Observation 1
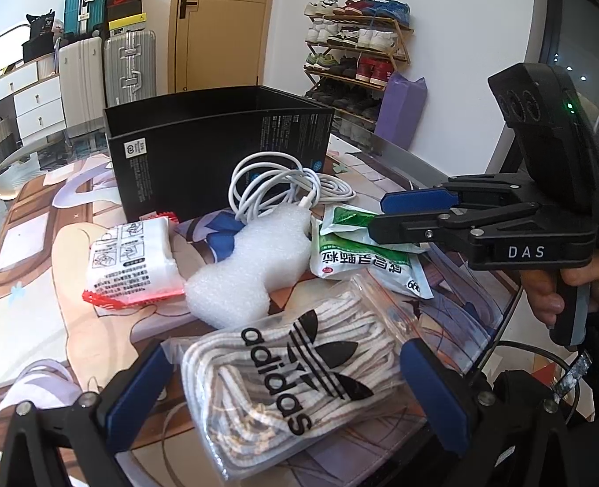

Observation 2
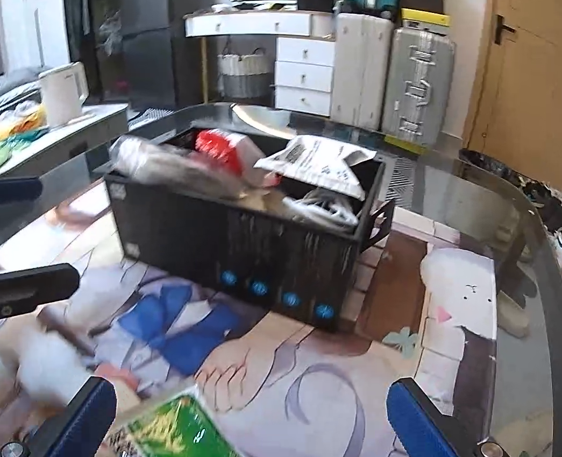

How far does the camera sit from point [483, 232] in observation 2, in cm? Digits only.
34.3

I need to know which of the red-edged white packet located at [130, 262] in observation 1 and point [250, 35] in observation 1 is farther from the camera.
point [250, 35] in observation 1

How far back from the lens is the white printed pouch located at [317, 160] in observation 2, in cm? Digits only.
23.6

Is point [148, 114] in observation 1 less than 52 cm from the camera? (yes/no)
yes

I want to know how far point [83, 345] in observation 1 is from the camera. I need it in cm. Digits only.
9.9

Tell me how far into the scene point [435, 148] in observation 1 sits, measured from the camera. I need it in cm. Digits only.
140.4

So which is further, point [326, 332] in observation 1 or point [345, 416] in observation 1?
point [326, 332] in observation 1

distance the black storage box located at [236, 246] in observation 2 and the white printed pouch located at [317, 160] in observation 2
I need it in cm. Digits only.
9.1

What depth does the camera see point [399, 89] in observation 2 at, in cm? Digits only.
163.4

